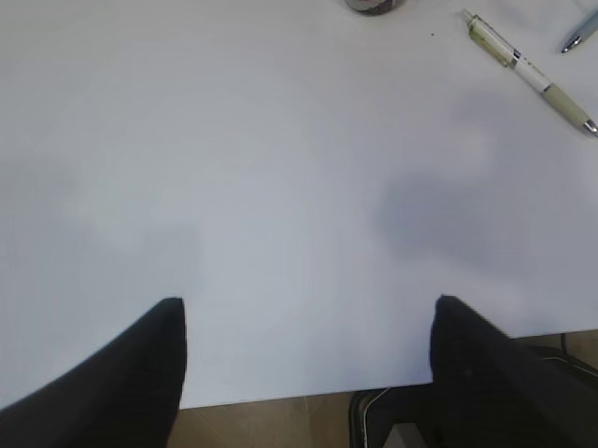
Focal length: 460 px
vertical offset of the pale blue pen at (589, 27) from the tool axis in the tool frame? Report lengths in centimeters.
Up by 7.6 cm.
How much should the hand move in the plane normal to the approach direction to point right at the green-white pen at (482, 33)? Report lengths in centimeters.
Right by 14.6 cm; up by 7.1 cm.
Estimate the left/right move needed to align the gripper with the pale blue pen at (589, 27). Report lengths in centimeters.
Right by 23.1 cm.
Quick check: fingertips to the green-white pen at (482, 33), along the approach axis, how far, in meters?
0.307 m.
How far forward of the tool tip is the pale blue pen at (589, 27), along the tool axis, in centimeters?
30.4 cm.
